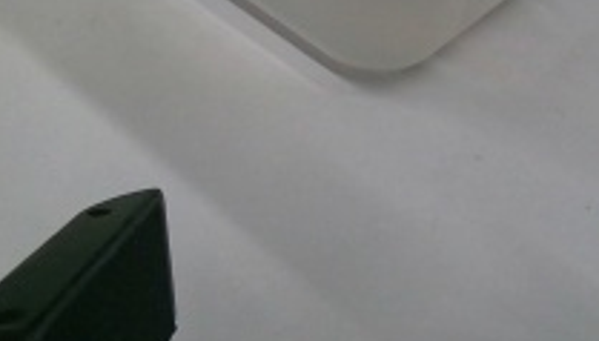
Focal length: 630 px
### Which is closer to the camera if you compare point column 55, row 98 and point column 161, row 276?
point column 161, row 276

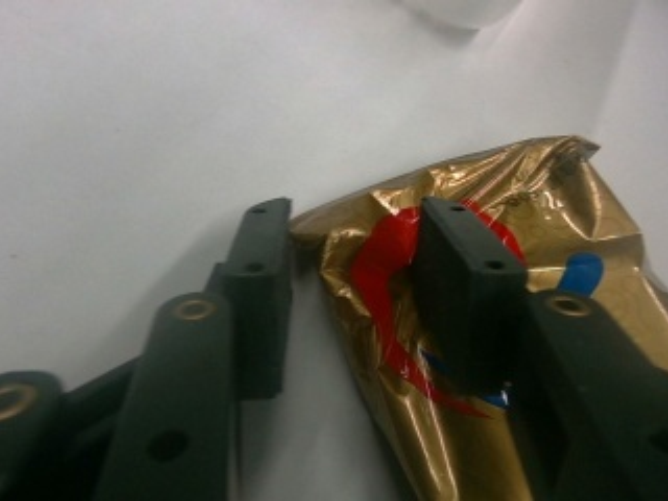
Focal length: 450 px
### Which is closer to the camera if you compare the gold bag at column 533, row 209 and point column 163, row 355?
point column 163, row 355

